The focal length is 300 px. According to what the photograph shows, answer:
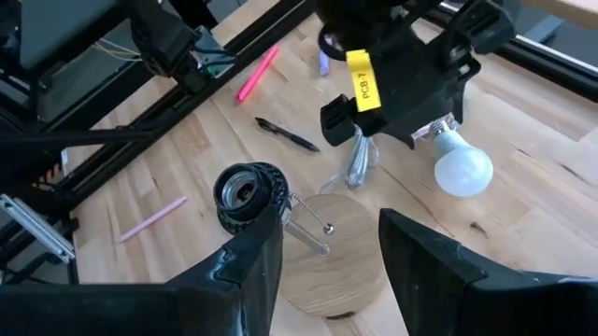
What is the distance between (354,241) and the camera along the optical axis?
0.317 metres

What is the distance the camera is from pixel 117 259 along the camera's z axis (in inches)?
17.79

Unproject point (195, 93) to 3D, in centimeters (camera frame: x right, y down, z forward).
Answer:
(-18.9, -13.2, 53.2)

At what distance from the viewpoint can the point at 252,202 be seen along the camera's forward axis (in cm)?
18.0

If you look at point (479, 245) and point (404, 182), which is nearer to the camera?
point (479, 245)

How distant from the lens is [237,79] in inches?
20.91

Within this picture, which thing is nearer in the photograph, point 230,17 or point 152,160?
point 152,160

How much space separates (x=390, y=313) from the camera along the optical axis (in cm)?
31.2

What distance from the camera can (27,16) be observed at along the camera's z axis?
812 mm

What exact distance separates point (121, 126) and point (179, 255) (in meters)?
0.284

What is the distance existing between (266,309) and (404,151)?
1.088 feet

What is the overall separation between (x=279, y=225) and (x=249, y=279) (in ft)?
0.100

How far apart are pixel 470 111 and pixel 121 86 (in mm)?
1598

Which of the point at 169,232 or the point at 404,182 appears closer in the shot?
the point at 404,182

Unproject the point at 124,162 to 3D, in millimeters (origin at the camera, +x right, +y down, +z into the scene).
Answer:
(-314, -11, 531)

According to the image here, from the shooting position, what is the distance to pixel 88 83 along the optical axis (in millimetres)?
1666

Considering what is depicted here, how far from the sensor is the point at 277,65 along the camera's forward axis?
51.4 cm

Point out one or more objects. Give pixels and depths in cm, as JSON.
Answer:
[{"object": "empty socket", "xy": [246, 190], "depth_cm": 18.3}]
